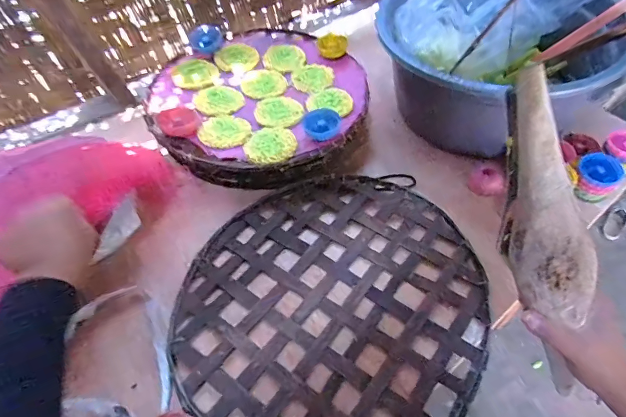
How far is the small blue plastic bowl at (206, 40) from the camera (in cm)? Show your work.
Edge pixels: (188, 40), (224, 40)
Physical size ≈ 6.9 cm
Size in pixels = 224 - 188 = 36 px
Focal length ≈ 370 px
Depth = focal length * physical size / size in pixels = 370 * 6.9 / 36 = 70.9 cm
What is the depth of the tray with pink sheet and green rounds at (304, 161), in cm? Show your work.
Edge pixels: (146, 101), (369, 101)
Physical size ≈ 39.9 cm
Size in pixels = 369 - 146 = 223 px
Depth = focal length * physical size / size in pixels = 370 * 39.9 / 223 = 66.2 cm
